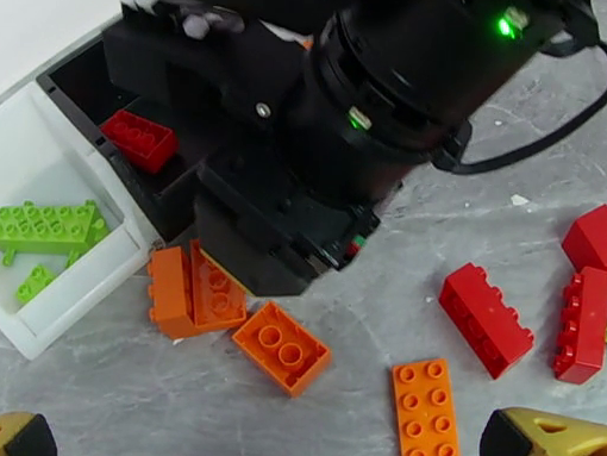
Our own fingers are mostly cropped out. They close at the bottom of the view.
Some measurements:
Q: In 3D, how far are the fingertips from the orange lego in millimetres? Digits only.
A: 188
